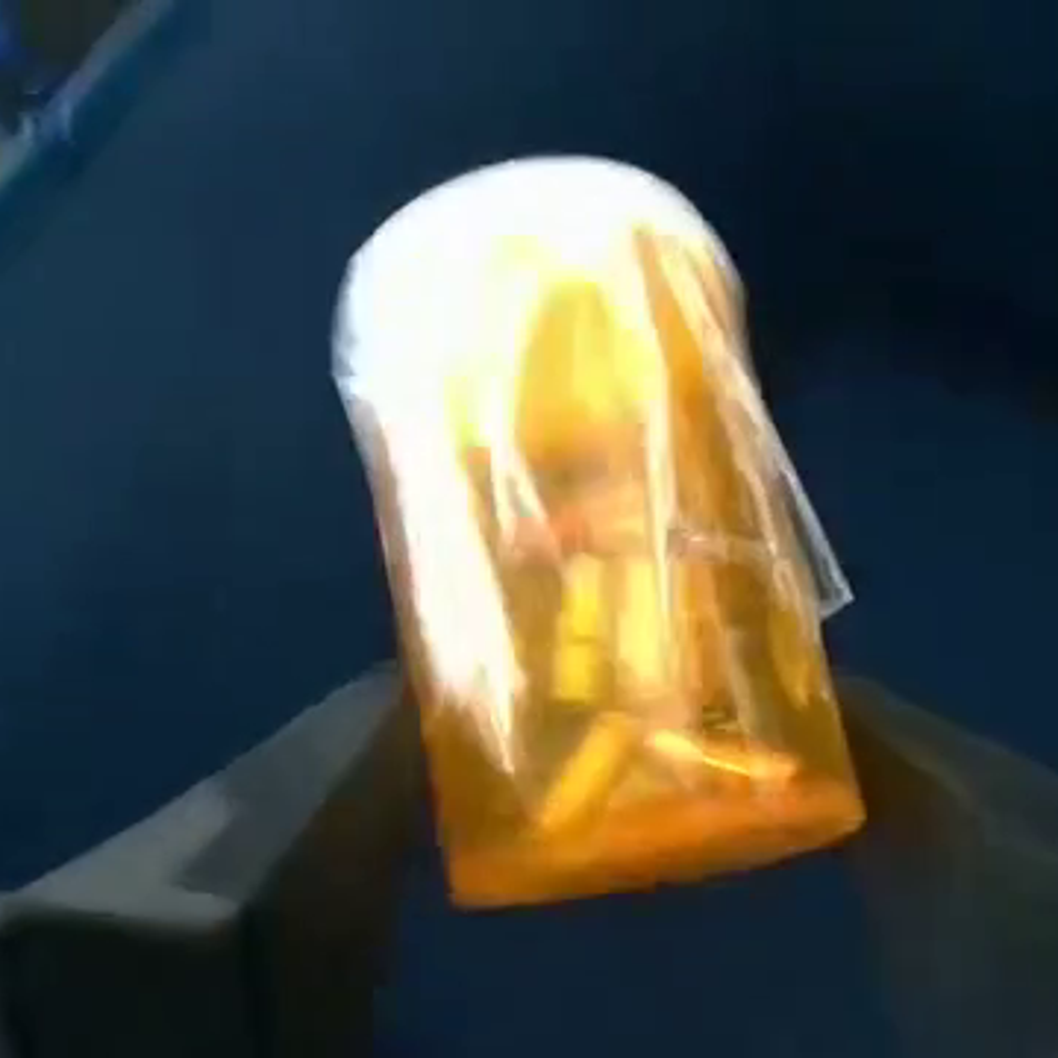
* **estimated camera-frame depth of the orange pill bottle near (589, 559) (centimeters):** 9.1
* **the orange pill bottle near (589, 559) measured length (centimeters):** 7.7
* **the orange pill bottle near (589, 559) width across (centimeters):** 4.3
